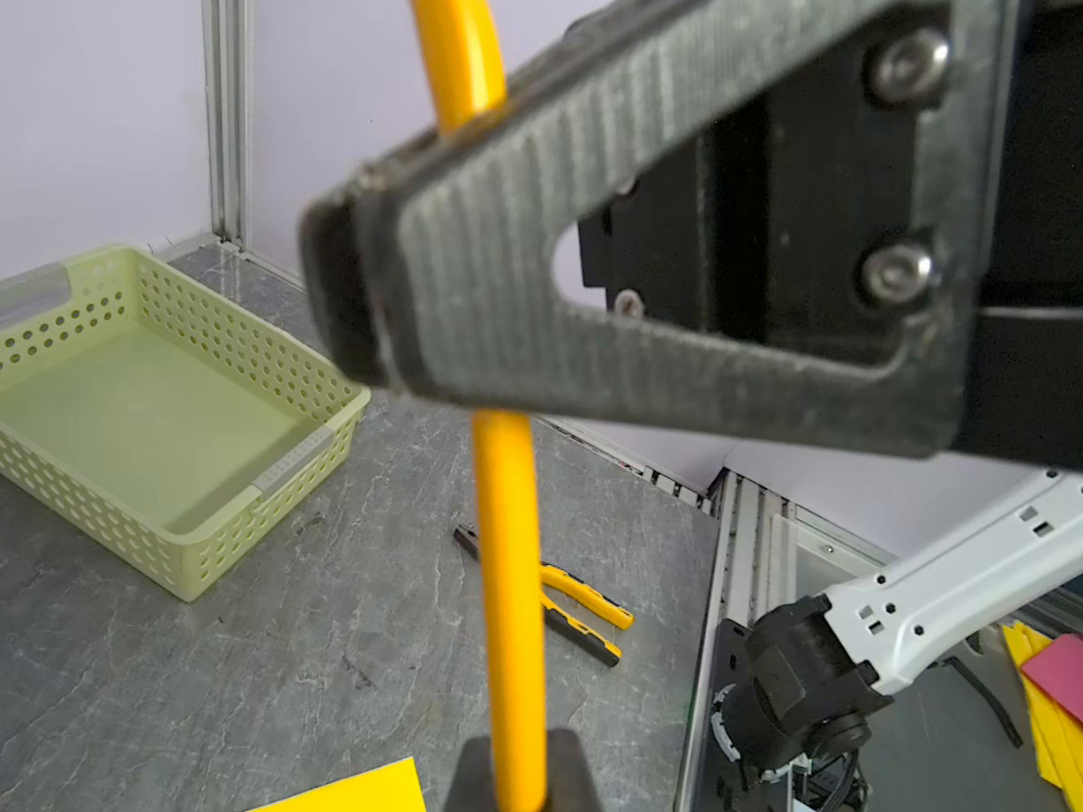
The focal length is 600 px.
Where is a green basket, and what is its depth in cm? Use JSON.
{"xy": [146, 405], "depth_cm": 54.5}
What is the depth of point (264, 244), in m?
0.819
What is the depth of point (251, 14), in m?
0.664
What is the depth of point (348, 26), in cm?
62.8
